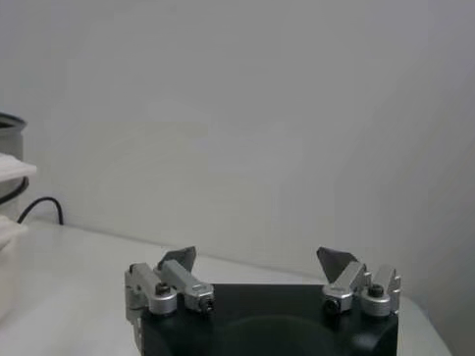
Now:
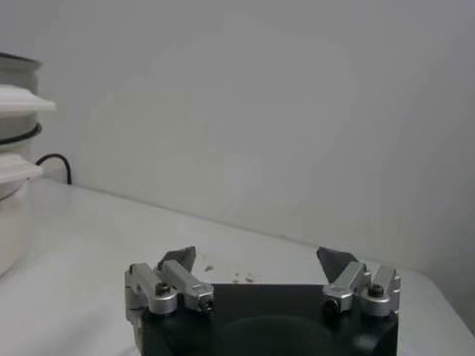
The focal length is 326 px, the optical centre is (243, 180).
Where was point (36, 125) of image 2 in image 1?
[23, 179]
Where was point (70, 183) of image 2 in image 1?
[61, 224]
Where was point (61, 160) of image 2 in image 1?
[52, 202]
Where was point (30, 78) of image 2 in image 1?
[15, 142]
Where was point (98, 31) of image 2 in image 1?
[83, 79]
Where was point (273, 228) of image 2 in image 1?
[260, 259]
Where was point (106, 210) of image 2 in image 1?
[96, 250]
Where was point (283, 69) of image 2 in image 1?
[259, 107]
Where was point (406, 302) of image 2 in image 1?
hidden
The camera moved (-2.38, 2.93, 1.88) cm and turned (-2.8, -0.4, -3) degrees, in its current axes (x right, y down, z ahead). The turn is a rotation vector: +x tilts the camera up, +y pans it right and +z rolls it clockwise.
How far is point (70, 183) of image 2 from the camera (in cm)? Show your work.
Same point in image 1: (61, 224)
Lens distortion: small
With the camera's turn undone = (61, 224) rotated by (2.8, 0.4, 3) degrees = (63, 198)
Parallax in y = 198 - 183 = 15 px
Pixels from centre = 198 - 180 = 18 px
Depth = (focal length · move down - pixels from centre · move ahead) / parallax = (326 · 2.93 - 18 · 1.88) / 15 = (955.18 - 33.84) / 15 = 921.34 / 15 = 61.4 cm
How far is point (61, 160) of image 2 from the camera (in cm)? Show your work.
Same point in image 1: (52, 202)
Lens distortion: small
With the camera's turn undone = (52, 202) rotated by (2.8, 0.4, 3) degrees = (55, 176)
Parallax in y = 176 - 160 = 16 px
Pixels from centre = 176 - 180 = -4 px
Depth = (focal length · move down - pixels from centre · move ahead) / parallax = (326 · 2.93 - (-4) · 1.88) / 16 = (955.18 - (-7.52)) / 16 = 962.7 / 16 = 60.2 cm
